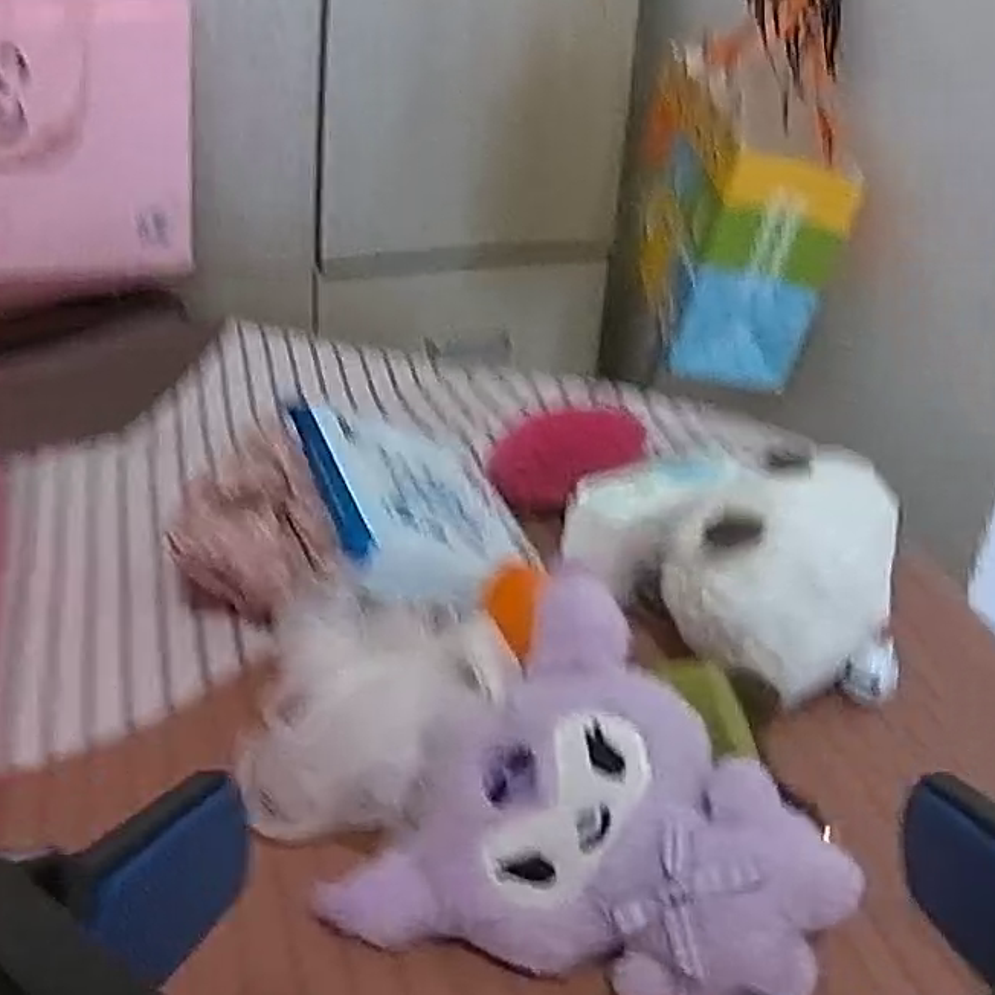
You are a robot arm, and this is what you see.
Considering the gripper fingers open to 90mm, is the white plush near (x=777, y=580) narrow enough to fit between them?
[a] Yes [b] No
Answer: [a] Yes
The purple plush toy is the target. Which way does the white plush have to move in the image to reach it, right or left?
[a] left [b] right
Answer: [a] left
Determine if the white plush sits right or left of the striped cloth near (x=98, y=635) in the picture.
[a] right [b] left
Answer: [a] right
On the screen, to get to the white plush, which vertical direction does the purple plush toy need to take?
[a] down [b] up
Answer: [b] up
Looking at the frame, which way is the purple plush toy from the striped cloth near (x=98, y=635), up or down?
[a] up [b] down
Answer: [b] down
